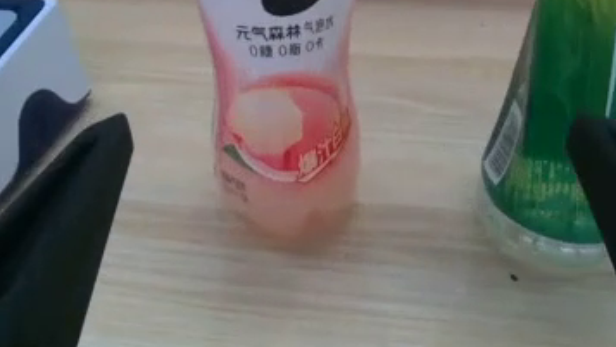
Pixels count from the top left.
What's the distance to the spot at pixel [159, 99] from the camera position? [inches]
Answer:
13.8 in
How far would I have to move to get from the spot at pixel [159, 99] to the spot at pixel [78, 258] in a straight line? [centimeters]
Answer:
26.9 cm
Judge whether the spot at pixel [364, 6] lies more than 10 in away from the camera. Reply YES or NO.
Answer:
YES
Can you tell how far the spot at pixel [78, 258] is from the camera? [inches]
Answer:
3.7 in
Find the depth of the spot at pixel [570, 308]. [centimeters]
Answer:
22.6 cm
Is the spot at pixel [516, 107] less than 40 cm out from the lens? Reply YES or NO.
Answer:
YES
